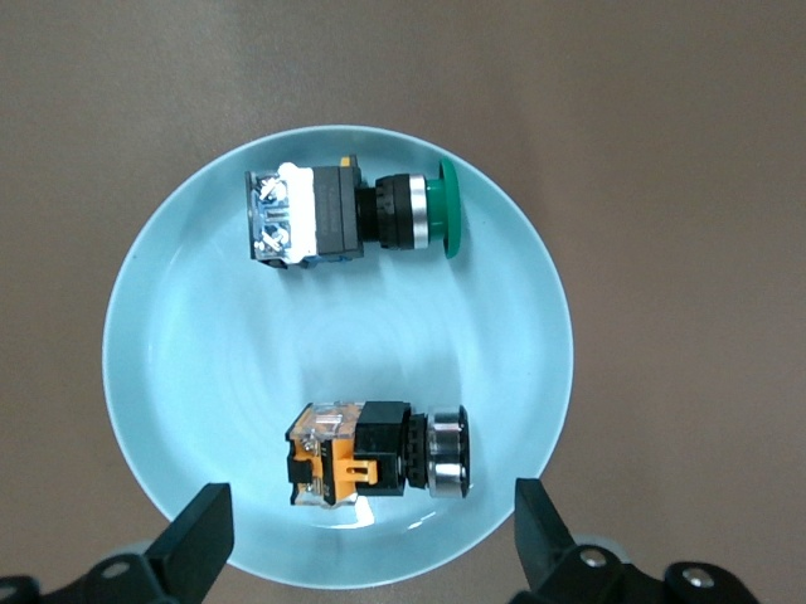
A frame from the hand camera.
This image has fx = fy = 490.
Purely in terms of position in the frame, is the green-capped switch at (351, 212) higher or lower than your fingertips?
higher
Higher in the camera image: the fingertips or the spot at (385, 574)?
the fingertips
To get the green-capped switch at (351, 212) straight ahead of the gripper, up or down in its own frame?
up
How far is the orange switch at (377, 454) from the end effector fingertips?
14 mm
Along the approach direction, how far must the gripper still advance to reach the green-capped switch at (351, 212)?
22 mm
